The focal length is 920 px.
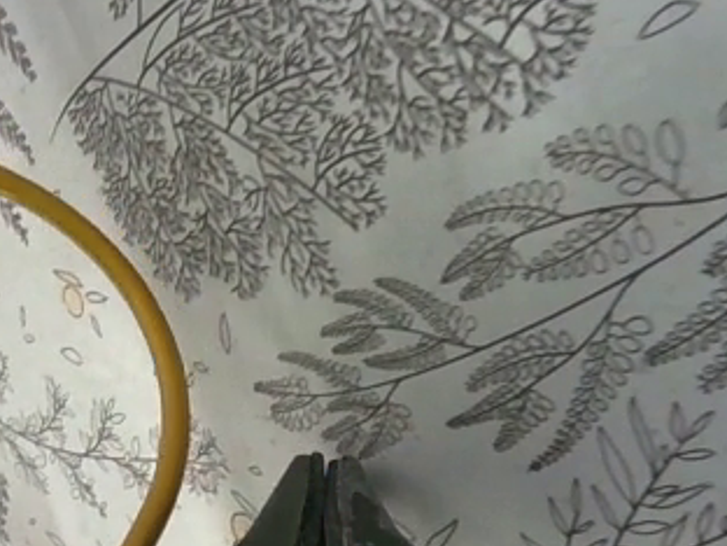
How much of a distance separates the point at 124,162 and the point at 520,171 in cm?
8.4

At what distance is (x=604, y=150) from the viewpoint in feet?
0.352

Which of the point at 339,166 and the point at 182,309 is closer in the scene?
the point at 339,166

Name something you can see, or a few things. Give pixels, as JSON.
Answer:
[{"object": "curved rack rail", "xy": [173, 395]}]

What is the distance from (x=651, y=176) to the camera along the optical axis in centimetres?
10.4

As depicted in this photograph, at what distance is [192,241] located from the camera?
0.531 feet

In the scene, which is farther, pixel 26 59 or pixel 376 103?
pixel 26 59

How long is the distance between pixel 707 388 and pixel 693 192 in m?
0.023

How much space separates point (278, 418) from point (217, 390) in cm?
1.6

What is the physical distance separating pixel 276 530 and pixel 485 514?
39mm

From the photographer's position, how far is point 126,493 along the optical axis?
200 mm

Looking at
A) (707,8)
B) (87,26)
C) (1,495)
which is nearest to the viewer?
(707,8)

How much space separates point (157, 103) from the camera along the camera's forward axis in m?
0.159

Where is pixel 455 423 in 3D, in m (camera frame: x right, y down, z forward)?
(0.013, 0.022, 0.132)

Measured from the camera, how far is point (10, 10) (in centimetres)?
18.1

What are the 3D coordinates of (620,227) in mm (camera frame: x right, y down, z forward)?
(30, -5, 108)

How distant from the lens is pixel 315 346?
0.148 metres

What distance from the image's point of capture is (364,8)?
0.125m
